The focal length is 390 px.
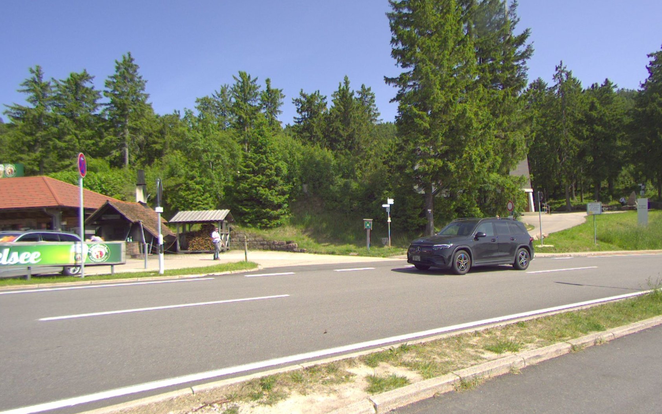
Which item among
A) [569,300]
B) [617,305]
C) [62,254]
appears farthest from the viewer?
[62,254]

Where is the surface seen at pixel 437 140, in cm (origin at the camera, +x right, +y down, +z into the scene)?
(654, -394, 2393)

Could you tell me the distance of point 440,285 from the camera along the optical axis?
8640 millimetres

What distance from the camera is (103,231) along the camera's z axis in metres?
27.5

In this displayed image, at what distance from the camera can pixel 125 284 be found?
8.69m

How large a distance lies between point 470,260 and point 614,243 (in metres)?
21.3

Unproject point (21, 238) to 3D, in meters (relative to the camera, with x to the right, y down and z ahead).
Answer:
(-7.64, 0.75, 9.66)

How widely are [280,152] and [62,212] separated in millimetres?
16391

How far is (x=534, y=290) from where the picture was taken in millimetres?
8005

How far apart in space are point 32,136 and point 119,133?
12.2 meters

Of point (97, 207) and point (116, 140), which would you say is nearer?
point (97, 207)

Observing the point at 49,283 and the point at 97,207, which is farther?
the point at 97,207

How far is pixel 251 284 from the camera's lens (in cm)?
881

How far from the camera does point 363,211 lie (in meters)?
28.6

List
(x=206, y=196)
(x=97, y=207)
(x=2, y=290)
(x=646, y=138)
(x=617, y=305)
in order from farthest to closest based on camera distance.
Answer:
1. (x=646, y=138)
2. (x=206, y=196)
3. (x=97, y=207)
4. (x=2, y=290)
5. (x=617, y=305)

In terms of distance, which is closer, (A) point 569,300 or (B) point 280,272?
(A) point 569,300

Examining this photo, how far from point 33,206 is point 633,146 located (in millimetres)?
67353

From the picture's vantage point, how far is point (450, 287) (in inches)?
336

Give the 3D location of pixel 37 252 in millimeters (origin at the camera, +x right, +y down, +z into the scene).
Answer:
(-7262, 1082, 9669)

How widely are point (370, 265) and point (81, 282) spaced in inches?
318

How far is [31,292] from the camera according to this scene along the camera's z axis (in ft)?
25.3

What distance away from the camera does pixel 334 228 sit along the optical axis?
28275 mm

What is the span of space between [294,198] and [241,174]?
455 cm
